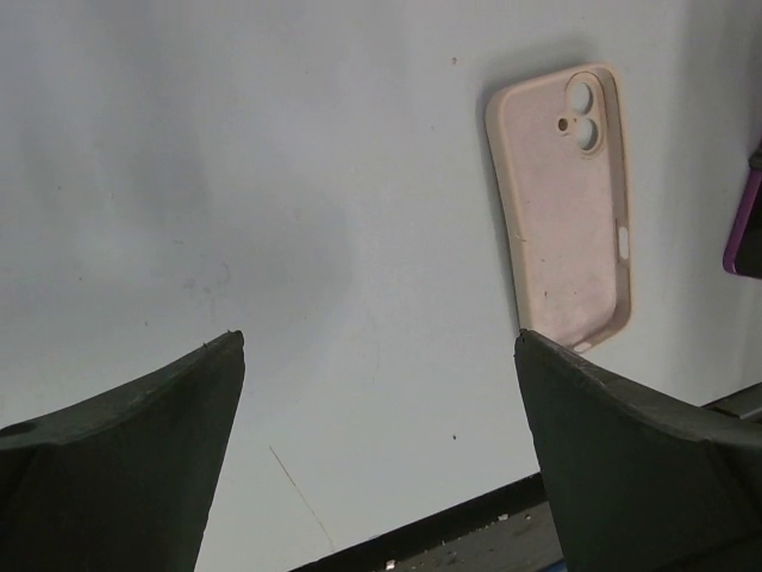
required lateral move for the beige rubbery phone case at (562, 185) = right
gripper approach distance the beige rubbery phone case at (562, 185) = 0.11 m
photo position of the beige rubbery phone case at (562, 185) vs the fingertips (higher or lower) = higher
